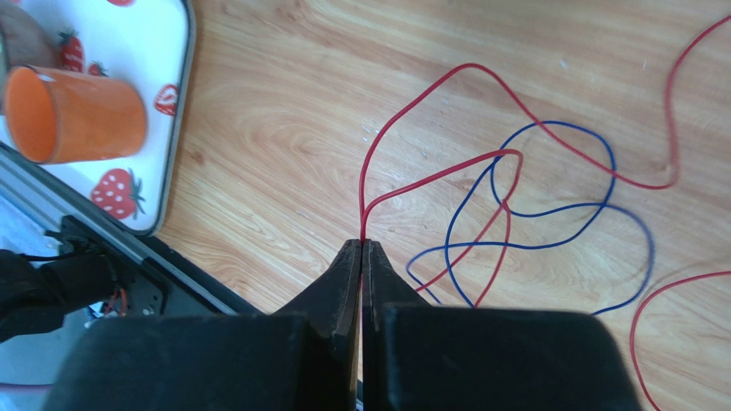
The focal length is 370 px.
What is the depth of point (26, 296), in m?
0.348
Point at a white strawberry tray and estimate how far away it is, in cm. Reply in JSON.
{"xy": [125, 39], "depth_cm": 37.9}
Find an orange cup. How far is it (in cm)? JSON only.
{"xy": [75, 112], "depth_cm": 32.0}
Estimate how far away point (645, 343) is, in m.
0.233
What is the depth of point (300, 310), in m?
0.077
